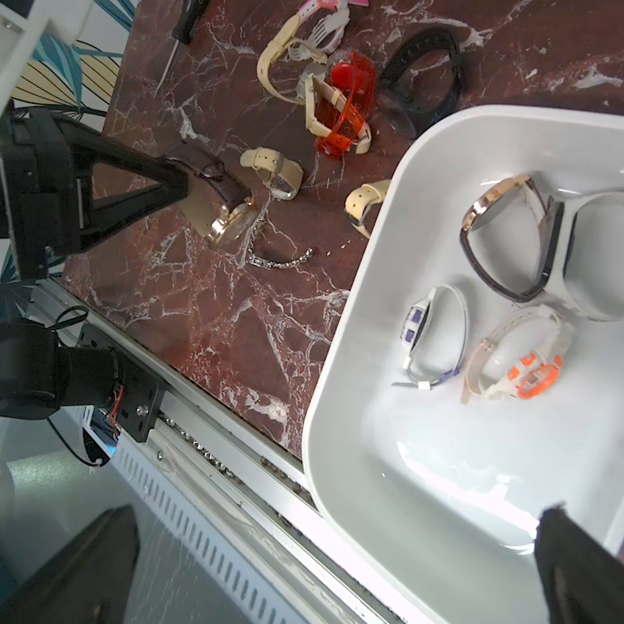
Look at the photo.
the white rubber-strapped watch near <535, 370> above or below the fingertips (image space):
above
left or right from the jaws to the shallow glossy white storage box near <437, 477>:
right
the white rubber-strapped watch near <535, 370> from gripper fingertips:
172 mm
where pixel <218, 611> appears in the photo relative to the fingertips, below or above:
below
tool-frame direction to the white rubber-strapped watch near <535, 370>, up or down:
down
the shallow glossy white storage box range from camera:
275 mm
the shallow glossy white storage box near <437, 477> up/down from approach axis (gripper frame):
down by 137 mm
